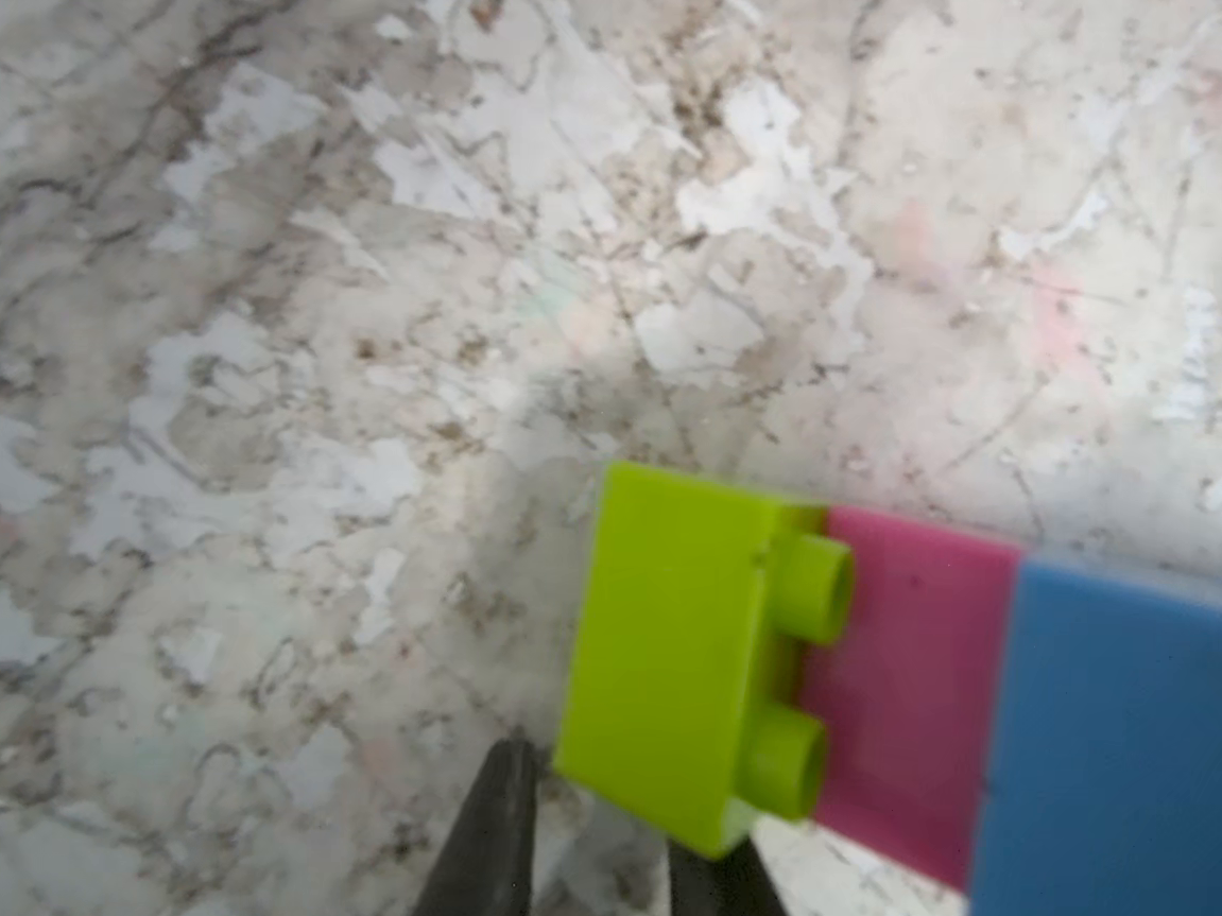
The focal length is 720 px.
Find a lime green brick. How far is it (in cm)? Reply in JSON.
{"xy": [723, 582], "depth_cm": 6.9}
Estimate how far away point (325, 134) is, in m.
0.099
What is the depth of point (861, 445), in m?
0.105
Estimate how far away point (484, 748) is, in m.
0.098
